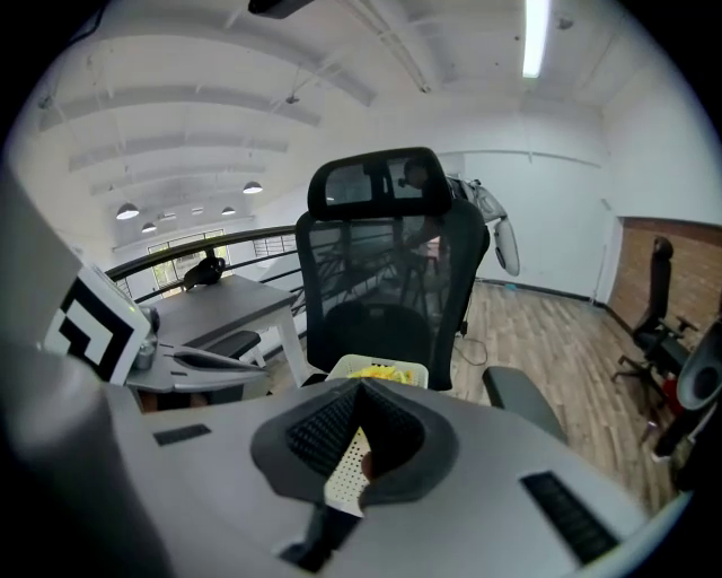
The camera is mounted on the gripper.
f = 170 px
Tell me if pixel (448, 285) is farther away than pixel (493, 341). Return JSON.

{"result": false}

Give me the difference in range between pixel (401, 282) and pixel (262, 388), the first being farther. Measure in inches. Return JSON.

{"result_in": 11.3}

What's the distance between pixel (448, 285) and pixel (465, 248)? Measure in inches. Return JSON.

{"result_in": 3.7}

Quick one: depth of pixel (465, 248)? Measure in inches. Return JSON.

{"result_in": 14.1}

